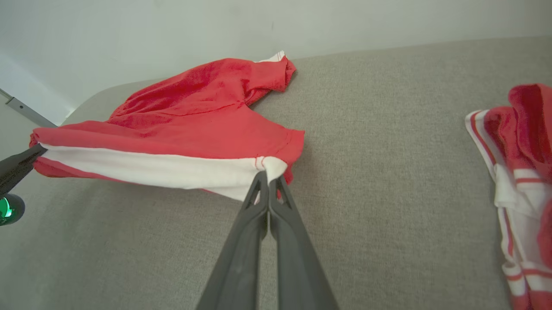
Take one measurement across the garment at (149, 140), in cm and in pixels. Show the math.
Actual size: about 26.2 cm
Endpoints: (42, 155), (276, 123)
Size in the image = sqrt((276 - 42)^2 + (155 - 123)^2) = 236 px
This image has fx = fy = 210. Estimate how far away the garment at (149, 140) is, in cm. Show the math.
Distance from the camera = focal length * actual size / size in the image = 210 * 26.2 / 236 = 23.3 cm
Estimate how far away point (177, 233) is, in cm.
22.1
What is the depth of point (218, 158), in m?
0.18
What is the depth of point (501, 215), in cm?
14.8
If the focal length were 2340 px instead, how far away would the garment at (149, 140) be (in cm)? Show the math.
Distance from the camera = focal length * actual size / size in the image = 2340 * 26.2 / 236 = 259.8 cm
